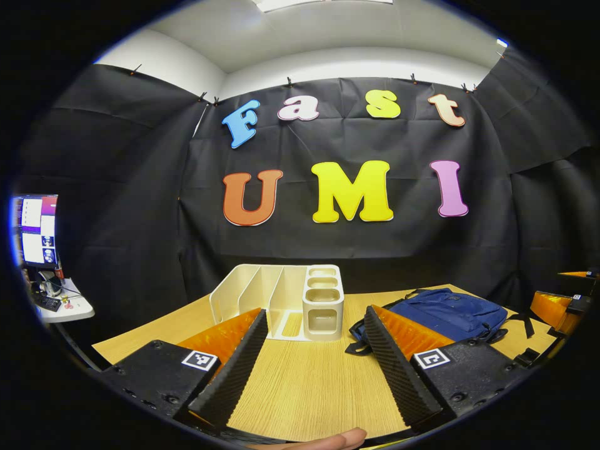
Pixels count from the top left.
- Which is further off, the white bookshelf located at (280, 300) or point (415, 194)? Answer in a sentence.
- Of the white bookshelf located at (280, 300) and point (415, 194), the more remote from the camera is point (415, 194).
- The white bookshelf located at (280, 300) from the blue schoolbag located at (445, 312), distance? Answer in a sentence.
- The direct distance between the white bookshelf located at (280, 300) and the blue schoolbag located at (445, 312) works out to 466mm.
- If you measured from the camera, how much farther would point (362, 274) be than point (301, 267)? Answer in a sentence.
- Seen from the camera, point (362, 274) lies further off than point (301, 267) by about 152mm.
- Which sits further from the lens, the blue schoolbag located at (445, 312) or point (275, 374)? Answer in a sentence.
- Given point (275, 374) and the blue schoolbag located at (445, 312), the farther one from the lens is the blue schoolbag located at (445, 312).
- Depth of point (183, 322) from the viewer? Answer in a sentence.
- The depth at point (183, 322) is 461mm.
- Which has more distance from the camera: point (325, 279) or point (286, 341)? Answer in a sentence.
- Of point (286, 341) and point (325, 279), the one farther from the camera is point (325, 279).
